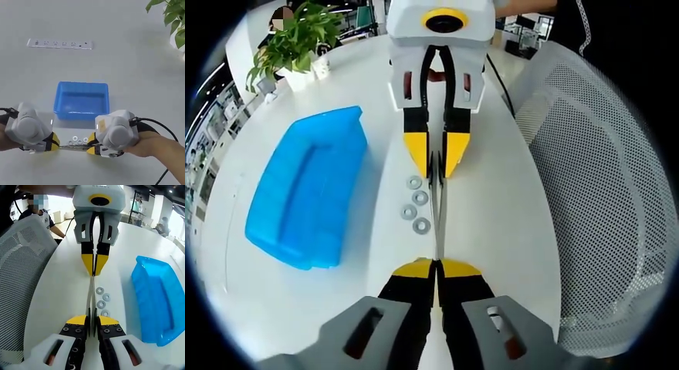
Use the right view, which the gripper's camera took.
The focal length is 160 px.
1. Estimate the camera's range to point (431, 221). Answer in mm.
143 millimeters.
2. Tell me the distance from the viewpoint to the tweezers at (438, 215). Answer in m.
It's 0.146 meters away.
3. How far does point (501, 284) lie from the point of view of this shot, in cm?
Looks like 11.2 centimeters.
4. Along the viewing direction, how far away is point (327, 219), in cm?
That's 10.8 centimeters.
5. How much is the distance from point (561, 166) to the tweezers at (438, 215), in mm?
I get 176 millimeters.
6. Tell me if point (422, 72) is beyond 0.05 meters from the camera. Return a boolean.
True
